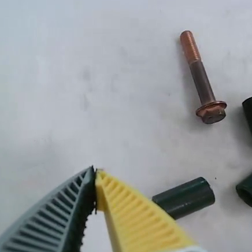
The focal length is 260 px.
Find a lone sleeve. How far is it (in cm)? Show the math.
Location: (184, 197)
Edges: (178, 186), (190, 213)
Apparent size = sqrt((190 - 178)^2 + (213 - 186)^2) = 30 px
Physical size ≈ 1.9 cm
Depth = focal length * physical size / apparent size = 260 * 1.9 / 30 = 16.5 cm
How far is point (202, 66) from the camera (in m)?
0.204
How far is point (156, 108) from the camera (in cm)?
20.5
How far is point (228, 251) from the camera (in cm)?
17.2
